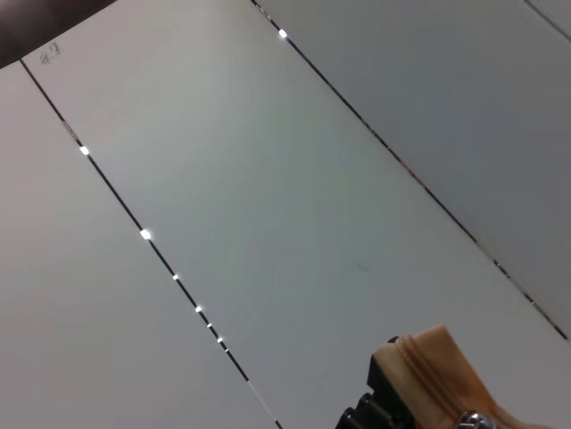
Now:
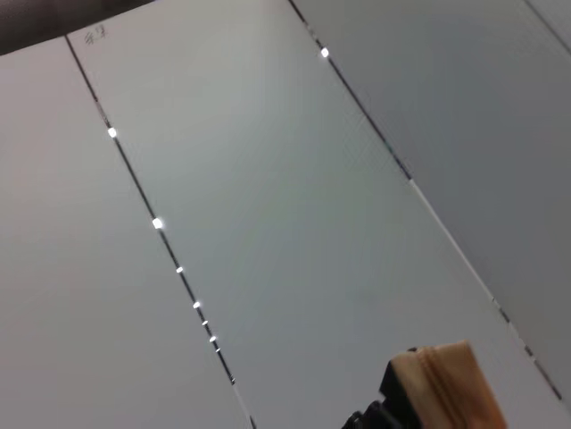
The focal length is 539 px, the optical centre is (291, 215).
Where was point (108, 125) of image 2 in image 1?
[79, 143]
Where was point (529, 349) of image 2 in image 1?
[528, 296]
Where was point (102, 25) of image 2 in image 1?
[54, 43]
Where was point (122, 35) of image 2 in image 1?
[77, 50]
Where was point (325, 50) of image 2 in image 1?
[282, 31]
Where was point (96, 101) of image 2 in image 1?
[63, 121]
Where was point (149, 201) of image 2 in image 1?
[133, 213]
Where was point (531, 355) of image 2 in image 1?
[531, 301]
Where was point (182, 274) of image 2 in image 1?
[179, 281]
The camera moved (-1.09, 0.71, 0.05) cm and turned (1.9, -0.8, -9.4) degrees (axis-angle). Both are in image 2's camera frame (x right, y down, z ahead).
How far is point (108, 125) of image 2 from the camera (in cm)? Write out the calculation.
Match in image 1: (79, 143)
Lens distortion: small
With the camera's turn undone = (79, 143) rotated by (-1.9, 0.8, 9.4) degrees = (102, 129)
Shift in x = 102 − 108 = -6 px, too small to triangulate
Depth by eye ≈ 95.4 cm
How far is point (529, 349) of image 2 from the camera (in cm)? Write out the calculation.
Match in image 1: (528, 296)
Lens distortion: small
With the camera's turn undone = (528, 296) rotated by (-1.9, 0.8, 9.4) degrees = (521, 354)
Shift in x = 521 − 529 = -8 px, too small to triangulate
Depth by eye ≈ 81.7 cm
